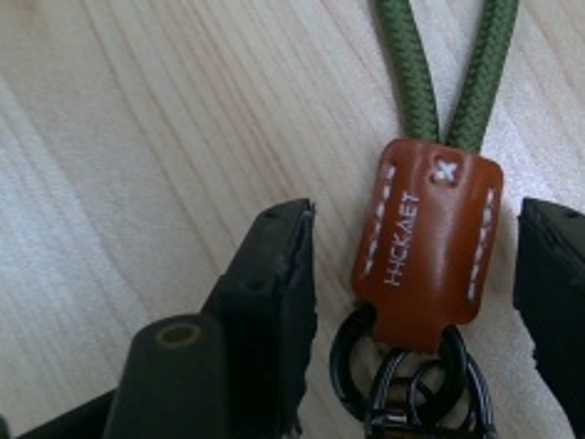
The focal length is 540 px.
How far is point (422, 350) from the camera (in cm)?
10.4
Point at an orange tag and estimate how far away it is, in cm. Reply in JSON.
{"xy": [425, 254], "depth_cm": 10.2}
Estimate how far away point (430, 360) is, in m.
0.111
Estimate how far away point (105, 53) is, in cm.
11.5
